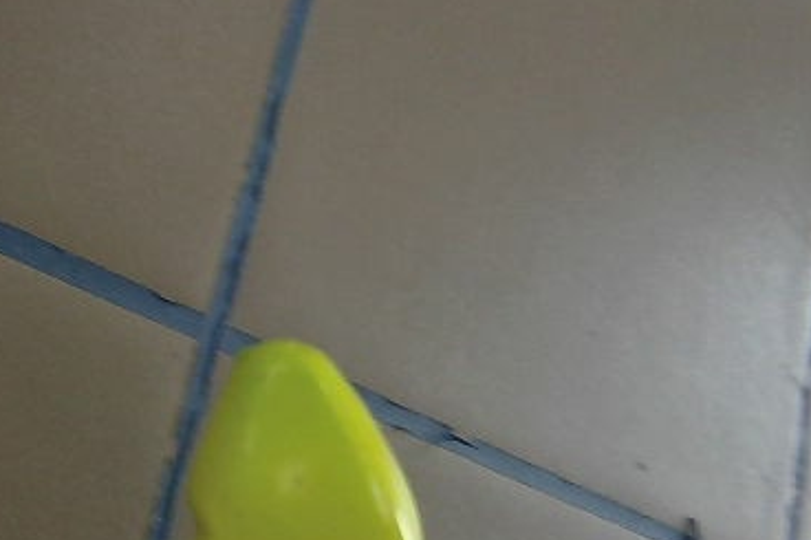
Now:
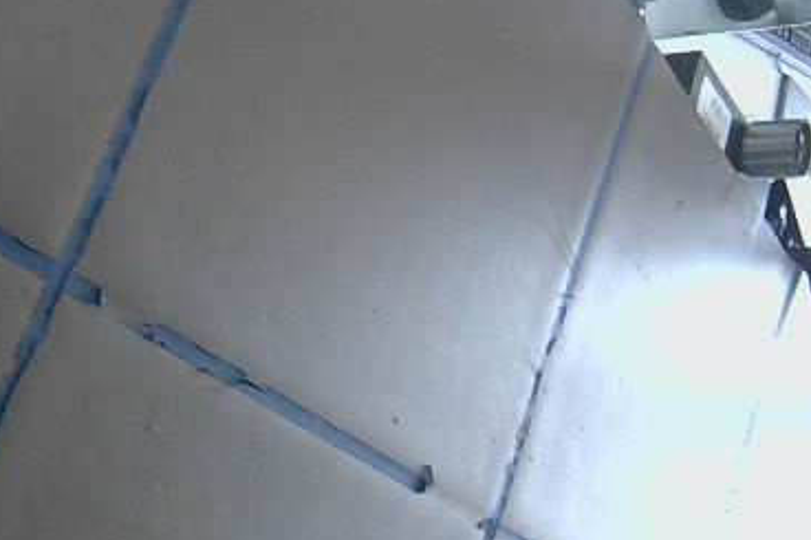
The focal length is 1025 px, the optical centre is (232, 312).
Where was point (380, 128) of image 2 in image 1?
[567, 118]
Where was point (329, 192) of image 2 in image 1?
[519, 199]
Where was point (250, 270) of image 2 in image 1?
[437, 301]
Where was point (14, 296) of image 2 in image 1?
[162, 362]
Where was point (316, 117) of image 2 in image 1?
[489, 114]
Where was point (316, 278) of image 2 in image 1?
[519, 303]
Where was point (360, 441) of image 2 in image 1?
[604, 496]
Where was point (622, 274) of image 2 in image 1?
out of view
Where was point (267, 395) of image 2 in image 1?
[482, 450]
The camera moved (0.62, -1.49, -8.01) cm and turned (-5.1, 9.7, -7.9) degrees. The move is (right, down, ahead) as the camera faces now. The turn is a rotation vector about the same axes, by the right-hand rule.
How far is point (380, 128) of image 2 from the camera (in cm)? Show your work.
Same point in image 1: (567, 118)
Lens distortion: small
Corrected for the turn = (567, 118) rotated by (5.1, -9.7, 7.9) degrees = (417, 67)
Disparity in y = 67 - 128 = -61 px
Pixels from centre = 67 - 312 = -245 px
Depth = (focal length × move down - pixels from centre × move ahead) / disparity = (1025 × (-1.49) - (-245) × (-8.01)) / (-61) = (-1527.25 - 1962.45) / (-61) = -3489.7 / (-61) = 57.2 cm
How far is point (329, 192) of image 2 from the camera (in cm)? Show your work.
Same point in image 1: (519, 199)
Lens distortion: small
Corrected for the turn = (519, 199) rotated by (5.1, -9.7, 7.9) degrees = (360, 139)
Disparity in y = 139 - 192 = -53 px
Pixels from centre = 139 - 312 = -173 px
Depth = (focal length × move down - pixels from centre × move ahead) / disparity = (1025 × (-1.49) - (-173) × (-8.01)) / (-53) = (-1527.25 - 1385.73) / (-53) = -2912.98 / (-53) = 55.0 cm
